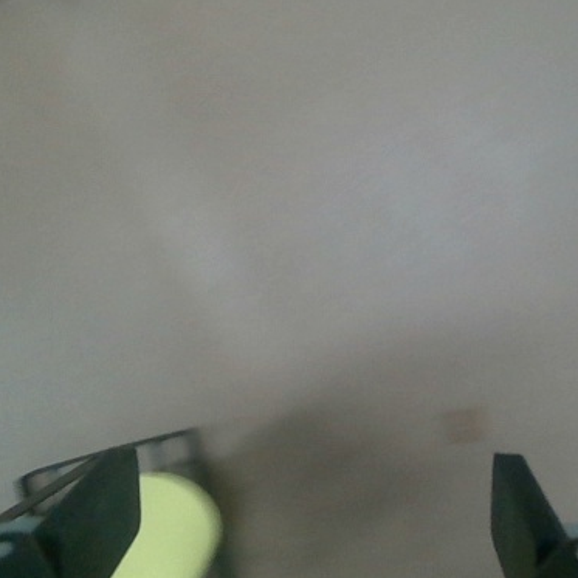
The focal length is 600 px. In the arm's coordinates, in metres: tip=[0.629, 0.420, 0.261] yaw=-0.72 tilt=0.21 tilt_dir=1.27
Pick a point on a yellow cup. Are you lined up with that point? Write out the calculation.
Yellow cup: at (163, 555)
Going straight down, the gripper lands at: (375, 359)
Offset right in the image ~ -0.107 m
Offset up in the image ~ -0.090 m
Image right, in the arm's axes = (cos(yaw), sin(yaw)) = (cos(-0.72), sin(-0.72)) = (0.752, -0.659)
Image up, in the arm's axes = (-sin(yaw), cos(yaw)) = (0.659, 0.752)
Move = offset right * image right + offset up * image up = -0.107 * (0.752, -0.659) + (-0.090) * (0.659, 0.752) = (-0.140, 0.003) m
Goal = tip + move = (0.629, 0.420) + (-0.140, 0.003) = (0.489, 0.423) m
Distance to move = sqrt((-0.140)**2 + 0.003**2) = 0.140 m
Lined up (within 0.02 m)? 0.140 >= 0.02, so no
